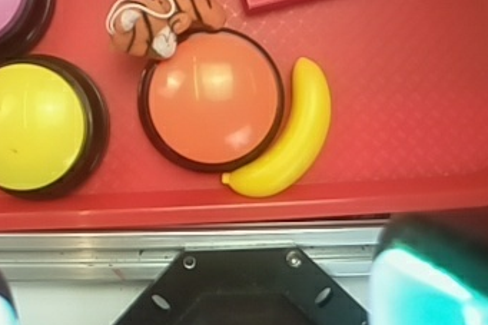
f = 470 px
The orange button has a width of 7.9cm.
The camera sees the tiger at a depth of 23.7cm.
